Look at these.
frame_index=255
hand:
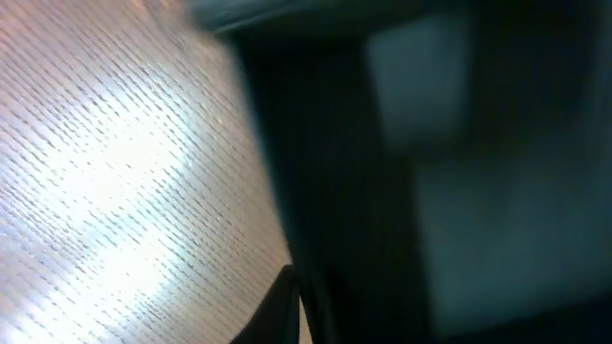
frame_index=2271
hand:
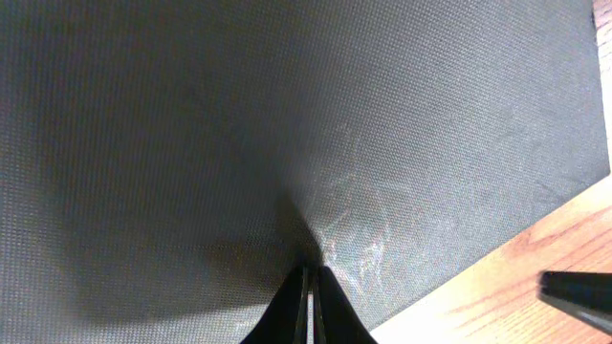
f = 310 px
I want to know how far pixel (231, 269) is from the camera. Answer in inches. Around 3.4 inches.
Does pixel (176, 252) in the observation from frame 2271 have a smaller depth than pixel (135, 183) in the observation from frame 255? Yes.
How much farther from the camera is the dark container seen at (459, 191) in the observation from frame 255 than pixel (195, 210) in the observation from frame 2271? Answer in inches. 3.1 inches.
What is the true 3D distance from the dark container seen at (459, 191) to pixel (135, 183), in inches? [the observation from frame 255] Around 6.5 inches.
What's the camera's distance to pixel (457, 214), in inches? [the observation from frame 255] Around 6.5 inches.
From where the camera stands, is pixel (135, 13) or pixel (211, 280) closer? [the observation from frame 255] Pixel (135, 13).
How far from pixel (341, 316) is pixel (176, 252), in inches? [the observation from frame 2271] Around 1.9 inches.
